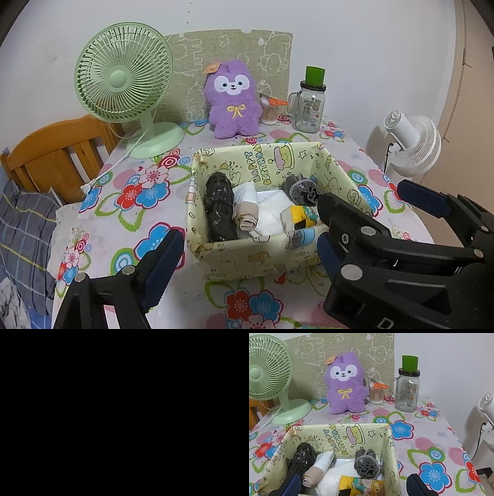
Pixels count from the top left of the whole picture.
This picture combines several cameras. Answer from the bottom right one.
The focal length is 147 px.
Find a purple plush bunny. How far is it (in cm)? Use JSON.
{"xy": [346, 385], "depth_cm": 45.2}
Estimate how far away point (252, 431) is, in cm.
46.9
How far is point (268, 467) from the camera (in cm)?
20.0
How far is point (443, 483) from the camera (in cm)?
25.2
